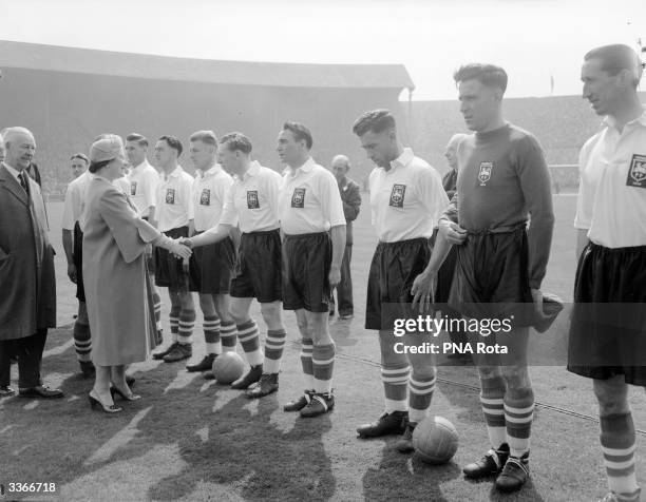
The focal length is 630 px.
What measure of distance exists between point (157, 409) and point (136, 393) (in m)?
0.57

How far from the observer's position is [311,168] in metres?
5.41

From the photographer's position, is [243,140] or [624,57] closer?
[624,57]

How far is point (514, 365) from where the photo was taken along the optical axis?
3.76 m

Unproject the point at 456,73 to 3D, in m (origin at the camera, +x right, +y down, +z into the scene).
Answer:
(0.82, -1.09, 3.85)

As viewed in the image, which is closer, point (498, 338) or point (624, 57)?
point (624, 57)

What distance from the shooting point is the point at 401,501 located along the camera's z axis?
146 inches

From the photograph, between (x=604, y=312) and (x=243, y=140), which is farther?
(x=243, y=140)

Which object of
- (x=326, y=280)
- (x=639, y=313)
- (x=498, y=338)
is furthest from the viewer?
(x=326, y=280)

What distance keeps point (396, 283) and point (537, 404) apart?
1.84 meters

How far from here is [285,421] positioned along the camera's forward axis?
17.0 ft

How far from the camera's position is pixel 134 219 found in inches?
216

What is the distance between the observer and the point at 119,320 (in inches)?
218

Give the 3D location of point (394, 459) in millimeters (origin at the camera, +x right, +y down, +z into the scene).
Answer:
(492, 1439, 4336)

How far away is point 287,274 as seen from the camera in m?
5.41

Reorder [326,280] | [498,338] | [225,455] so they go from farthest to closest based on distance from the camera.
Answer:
[326,280] → [225,455] → [498,338]

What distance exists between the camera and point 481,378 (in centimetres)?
399

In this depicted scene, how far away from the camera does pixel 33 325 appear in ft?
19.3

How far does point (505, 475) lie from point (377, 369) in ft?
9.41

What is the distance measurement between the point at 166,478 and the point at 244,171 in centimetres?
293

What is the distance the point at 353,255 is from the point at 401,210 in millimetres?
11763

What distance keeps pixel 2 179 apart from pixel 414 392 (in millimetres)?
4231

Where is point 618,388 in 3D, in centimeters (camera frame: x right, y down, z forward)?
(155, 72, 331)
